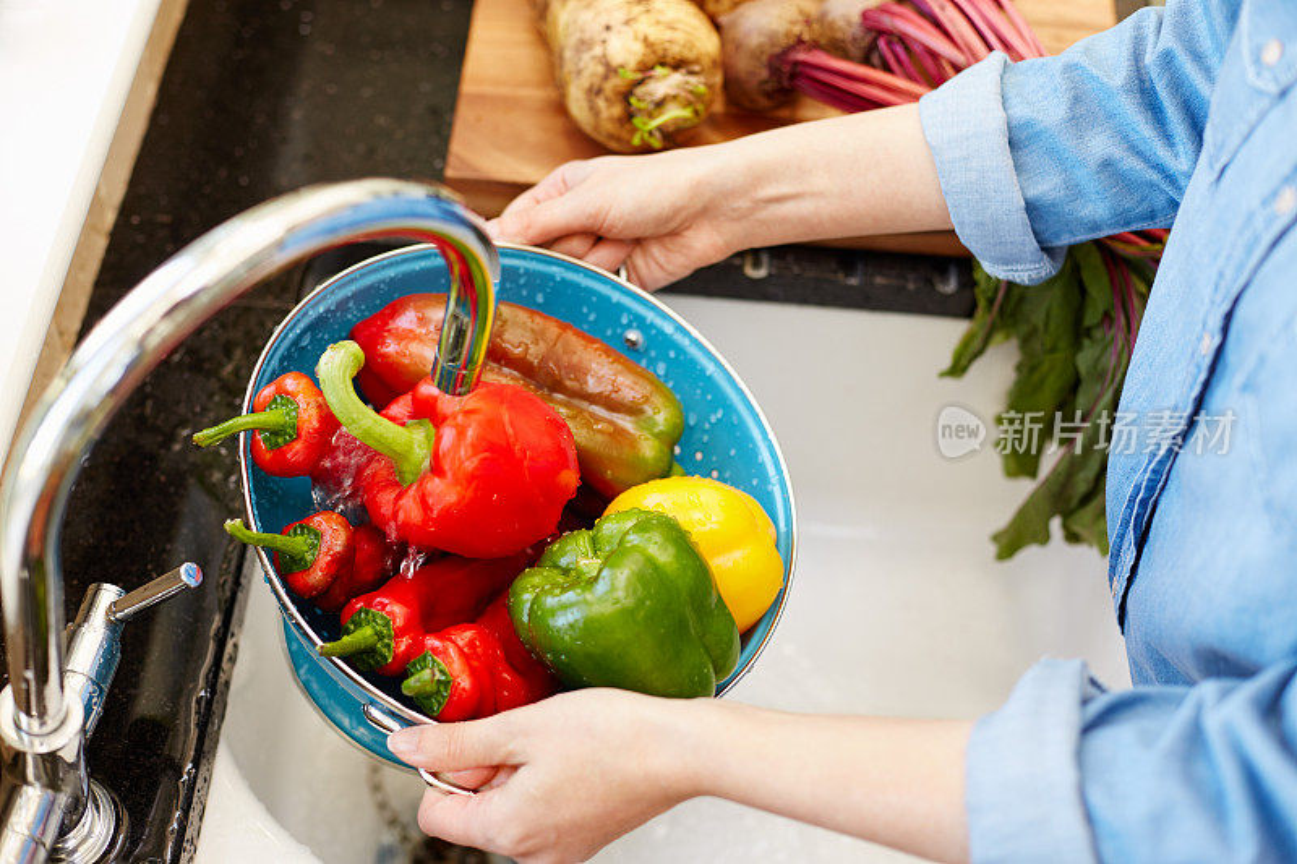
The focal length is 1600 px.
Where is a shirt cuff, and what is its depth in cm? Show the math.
Location: (983, 174)
Opposite edges: (954, 78), (1020, 282)
Size in the image = sqrt((1020 - 954)^2 + (282 - 78)^2) = 214 px
Physical size ≈ 10.1 cm
Distance = focal length * physical size / size in the image = 1600 * 10.1 / 214 = 75.5 cm
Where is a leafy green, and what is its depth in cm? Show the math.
Location: (1059, 386)
Opposite edges: (1046, 542), (1075, 247)
Size in the image = sqrt((1075 - 1046)^2 + (542 - 247)^2) = 296 px
Physical size ≈ 16.9 cm
Distance = focal length * physical size / size in the image = 1600 * 16.9 / 296 = 91.4 cm
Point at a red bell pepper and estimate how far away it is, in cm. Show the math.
Location: (456, 462)
Opposite edges: (329, 407), (563, 504)
Size in the image = sqrt((563 - 329)^2 + (504 - 407)^2) = 253 px
Physical size ≈ 10.3 cm
Distance = focal length * physical size / size in the image = 1600 * 10.3 / 253 = 65.1 cm
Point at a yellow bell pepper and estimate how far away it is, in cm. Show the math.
Location: (720, 537)
Opposite edges: (650, 480), (777, 594)
Size in the image = sqrt((777 - 650)^2 + (594 - 480)^2) = 171 px
Physical size ≈ 7.3 cm
Distance = focal length * physical size / size in the image = 1600 * 7.3 / 171 = 68.3 cm
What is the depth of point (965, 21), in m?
0.89
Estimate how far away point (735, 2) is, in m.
0.89
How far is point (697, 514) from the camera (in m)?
0.69
